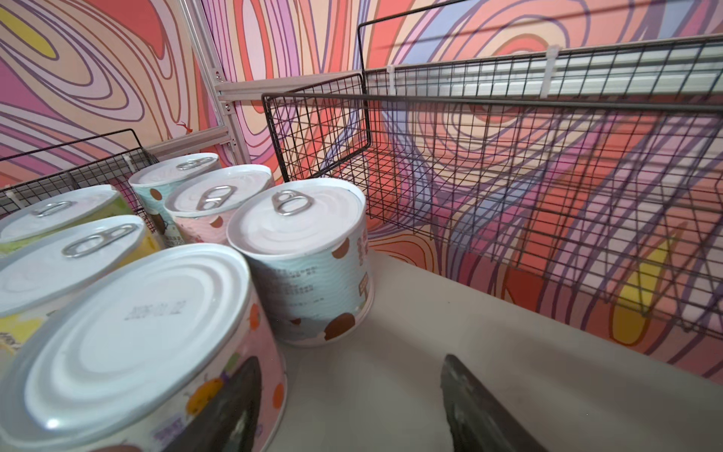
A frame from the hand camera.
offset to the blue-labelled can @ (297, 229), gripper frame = left by 2 centimeters, up by 3 centimeters, forward by 5 centimeters
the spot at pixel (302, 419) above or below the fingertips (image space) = below
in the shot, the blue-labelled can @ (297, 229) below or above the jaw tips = above
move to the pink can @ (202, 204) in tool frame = left by 9 centimeters, up by 2 centimeters, forward by 10 centimeters
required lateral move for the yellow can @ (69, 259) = left
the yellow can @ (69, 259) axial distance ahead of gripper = 5 centimeters
